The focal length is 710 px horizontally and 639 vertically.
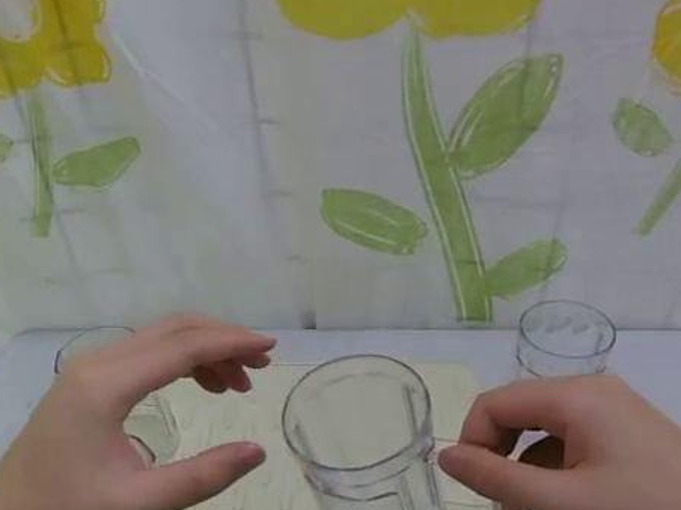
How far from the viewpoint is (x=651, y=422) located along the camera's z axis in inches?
13.20

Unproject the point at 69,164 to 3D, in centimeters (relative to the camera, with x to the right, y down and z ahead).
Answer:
(-24.5, -9.1, 64.3)

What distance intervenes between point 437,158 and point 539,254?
151 millimetres

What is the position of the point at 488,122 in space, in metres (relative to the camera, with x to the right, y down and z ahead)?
(0.129, -0.129, 0.629)

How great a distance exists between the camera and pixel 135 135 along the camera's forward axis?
63.8 cm

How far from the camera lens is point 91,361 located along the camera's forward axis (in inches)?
13.27

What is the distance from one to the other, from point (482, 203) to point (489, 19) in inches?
7.44

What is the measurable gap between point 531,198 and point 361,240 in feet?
0.55

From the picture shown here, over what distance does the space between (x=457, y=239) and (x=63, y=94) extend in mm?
392

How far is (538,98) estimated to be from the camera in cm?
60.3

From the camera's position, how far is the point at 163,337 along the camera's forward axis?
0.35 meters

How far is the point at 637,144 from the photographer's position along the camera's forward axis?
2.065 feet

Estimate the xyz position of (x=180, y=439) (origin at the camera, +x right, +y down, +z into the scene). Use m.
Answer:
(-0.147, 0.188, 0.647)

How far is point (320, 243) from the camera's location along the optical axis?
716mm

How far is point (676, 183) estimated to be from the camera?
0.65 metres

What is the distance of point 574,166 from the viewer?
25.49 inches
